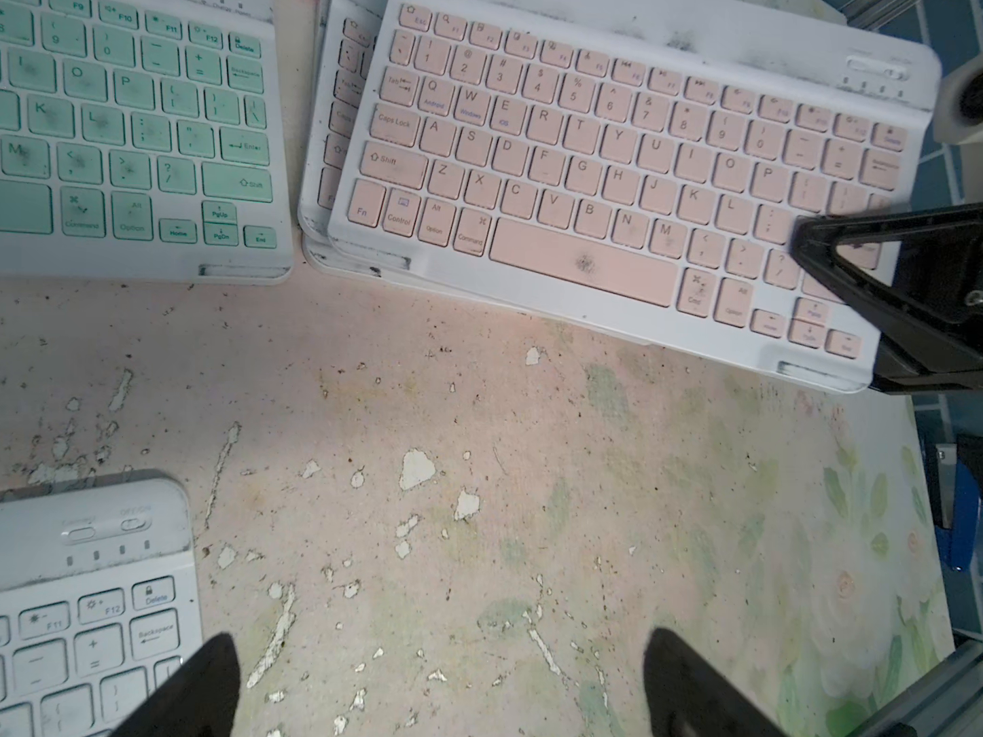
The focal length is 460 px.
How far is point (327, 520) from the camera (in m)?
0.212
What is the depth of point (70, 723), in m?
0.163
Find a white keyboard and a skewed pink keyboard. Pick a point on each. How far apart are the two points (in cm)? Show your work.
White keyboard: at (585, 172), depth ≈ 21.0 cm
Skewed pink keyboard: at (626, 178), depth ≈ 20.9 cm
Difference in the image plane ≈ 1.8 cm
Depth difference = 21.0 - 20.9 = 0.1 cm
Straight-line distance = √(difference in the image plane² + depth difference²) = √(1.8² + 0.1²) = 1.8 cm
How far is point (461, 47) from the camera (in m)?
0.216
